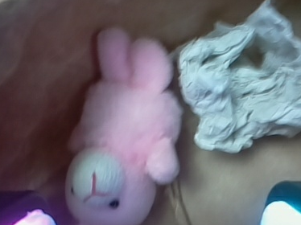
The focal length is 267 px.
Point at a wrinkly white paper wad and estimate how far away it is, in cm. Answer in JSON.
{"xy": [261, 89], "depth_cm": 10.0}
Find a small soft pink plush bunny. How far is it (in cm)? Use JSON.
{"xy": [121, 162], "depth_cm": 9.5}
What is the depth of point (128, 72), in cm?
10.4
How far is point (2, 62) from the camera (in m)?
0.06
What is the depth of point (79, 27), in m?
0.09
